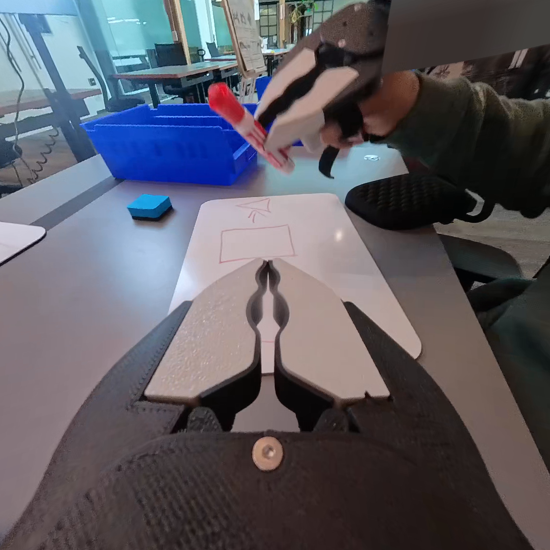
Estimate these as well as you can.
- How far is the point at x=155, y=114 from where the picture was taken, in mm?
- 620 mm.
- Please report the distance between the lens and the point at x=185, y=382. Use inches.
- 2.6 in.
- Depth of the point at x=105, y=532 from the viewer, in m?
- 0.039 m.
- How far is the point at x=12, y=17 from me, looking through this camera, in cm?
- 361.7 cm.
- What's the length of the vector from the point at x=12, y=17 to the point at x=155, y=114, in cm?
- 564.2 cm.
